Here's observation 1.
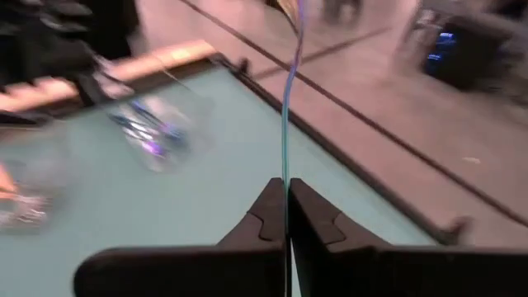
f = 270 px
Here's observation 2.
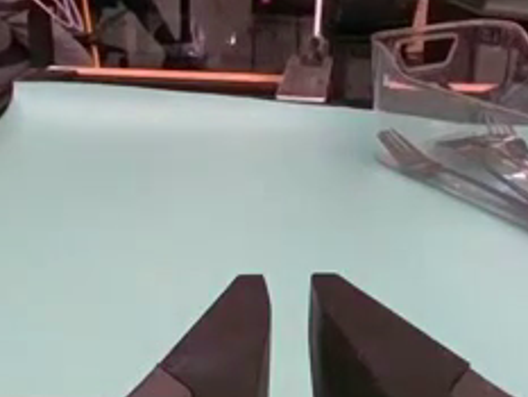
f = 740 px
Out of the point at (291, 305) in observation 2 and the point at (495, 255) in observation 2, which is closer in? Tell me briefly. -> Closer: the point at (291, 305) in observation 2
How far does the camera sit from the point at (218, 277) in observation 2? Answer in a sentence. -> The point at (218, 277) in observation 2 sits about 45.8 centimetres away.
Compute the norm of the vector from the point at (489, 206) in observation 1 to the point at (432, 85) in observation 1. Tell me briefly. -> Best guess: 125.7 centimetres.
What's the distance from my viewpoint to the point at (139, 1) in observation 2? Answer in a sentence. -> That's 379.6 centimetres.
